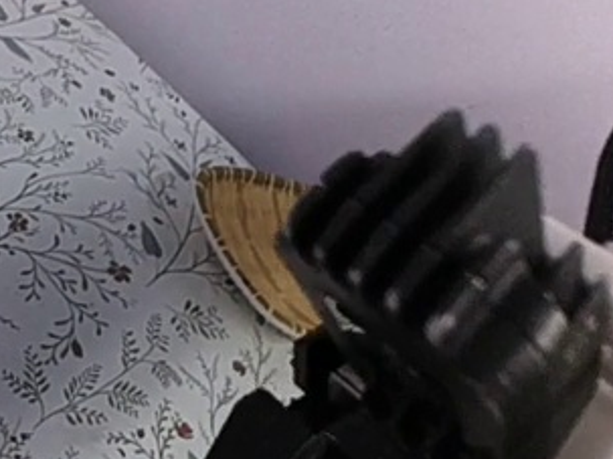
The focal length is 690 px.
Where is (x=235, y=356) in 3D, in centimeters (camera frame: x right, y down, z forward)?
(-4.8, 8.8, 46.8)

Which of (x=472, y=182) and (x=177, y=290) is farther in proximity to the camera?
(x=177, y=290)

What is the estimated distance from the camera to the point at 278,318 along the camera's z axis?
0.472m

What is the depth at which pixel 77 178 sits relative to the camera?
473 mm

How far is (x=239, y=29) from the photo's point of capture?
0.677 meters

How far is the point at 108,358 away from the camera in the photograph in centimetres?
38.3

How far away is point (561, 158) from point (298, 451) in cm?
56.6

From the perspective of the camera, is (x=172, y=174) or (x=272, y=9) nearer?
(x=172, y=174)

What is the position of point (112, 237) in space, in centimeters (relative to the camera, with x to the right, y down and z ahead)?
(-13.2, 0.5, 45.8)

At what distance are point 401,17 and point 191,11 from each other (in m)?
0.214

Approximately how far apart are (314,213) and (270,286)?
0.440m

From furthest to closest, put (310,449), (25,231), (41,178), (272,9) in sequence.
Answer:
(272,9)
(41,178)
(25,231)
(310,449)

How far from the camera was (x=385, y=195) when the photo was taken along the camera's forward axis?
0.077 m

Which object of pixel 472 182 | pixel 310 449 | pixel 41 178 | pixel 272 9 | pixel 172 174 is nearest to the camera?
pixel 472 182

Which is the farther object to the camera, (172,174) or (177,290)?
(172,174)

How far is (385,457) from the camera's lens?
0.134 m

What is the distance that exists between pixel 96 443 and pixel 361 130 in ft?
1.429

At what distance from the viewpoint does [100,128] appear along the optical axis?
534 mm

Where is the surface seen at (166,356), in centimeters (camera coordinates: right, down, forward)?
(-8.7, 8.0, 42.0)

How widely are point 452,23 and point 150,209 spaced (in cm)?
33.1

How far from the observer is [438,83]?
644 mm

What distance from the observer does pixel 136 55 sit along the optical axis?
0.711 meters

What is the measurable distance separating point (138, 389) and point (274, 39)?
407 millimetres
